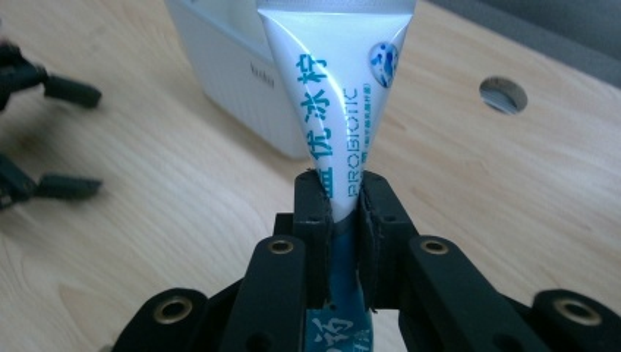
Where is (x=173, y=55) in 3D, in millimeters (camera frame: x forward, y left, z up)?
(337, 144, 130)

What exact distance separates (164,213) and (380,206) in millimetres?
225

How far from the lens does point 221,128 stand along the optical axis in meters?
0.298

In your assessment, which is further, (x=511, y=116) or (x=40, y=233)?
(x=511, y=116)

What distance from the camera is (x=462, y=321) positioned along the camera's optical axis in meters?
0.051

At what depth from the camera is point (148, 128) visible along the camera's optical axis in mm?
296

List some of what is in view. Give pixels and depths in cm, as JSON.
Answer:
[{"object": "light wooden table", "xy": [147, 220], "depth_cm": 25.7}, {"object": "white rectangular plastic container", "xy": [235, 81], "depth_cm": 24.0}]

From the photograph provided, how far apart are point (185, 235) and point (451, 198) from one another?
225 mm

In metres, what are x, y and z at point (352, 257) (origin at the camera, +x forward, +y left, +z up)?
(0.094, -0.013, -0.024)

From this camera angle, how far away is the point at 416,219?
10.44 inches

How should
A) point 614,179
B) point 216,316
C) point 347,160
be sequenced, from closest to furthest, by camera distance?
point 216,316, point 347,160, point 614,179

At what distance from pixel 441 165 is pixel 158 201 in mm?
250

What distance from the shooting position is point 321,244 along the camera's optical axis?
0.258 feet

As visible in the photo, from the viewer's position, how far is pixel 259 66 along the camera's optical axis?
19.9 cm

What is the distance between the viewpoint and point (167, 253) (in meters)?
0.246

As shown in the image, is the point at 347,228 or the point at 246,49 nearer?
the point at 347,228

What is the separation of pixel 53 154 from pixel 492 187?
15.45 inches

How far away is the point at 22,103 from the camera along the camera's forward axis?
0.989ft
